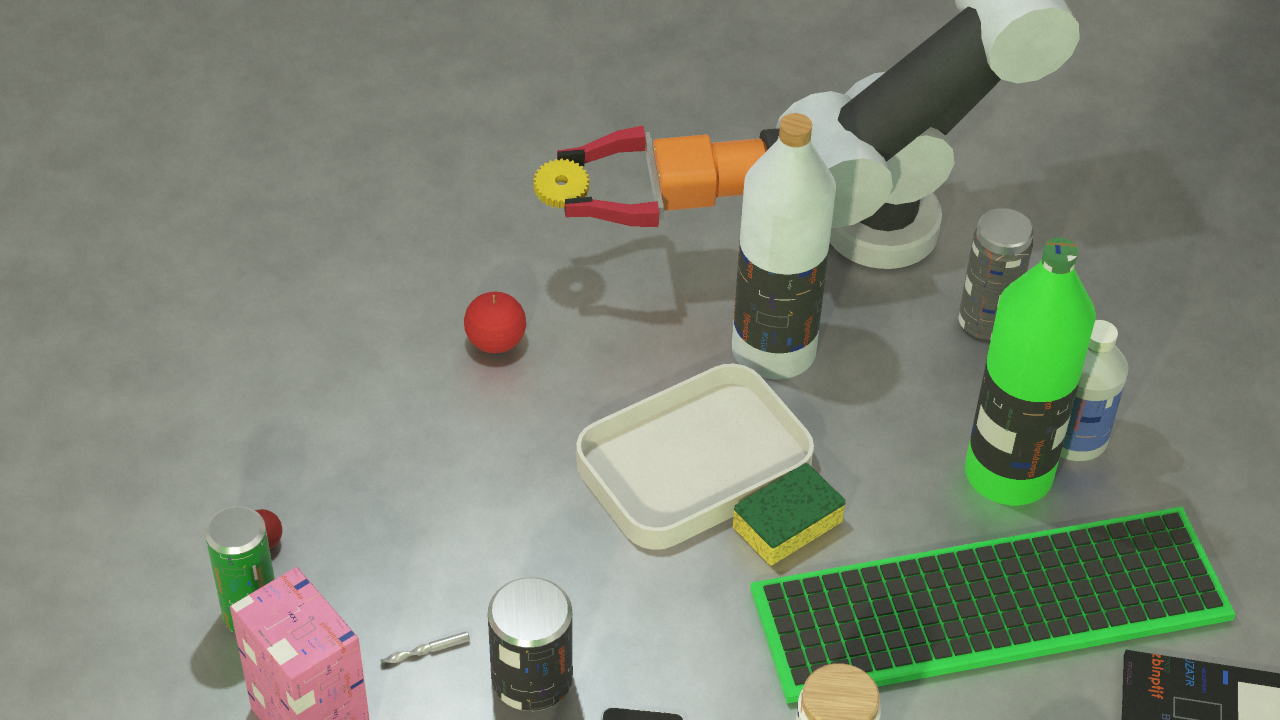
The camera depth at the spot at (675,198) is 219 cm.
The keyboard at (992,601) has a depth from the camera of 203 cm.
The estimated depth of the spot at (862,659) from the camera is 198 cm.
The straight-line distance between the bottle at (1096,396) and the tray at (690,454) is 40 cm.
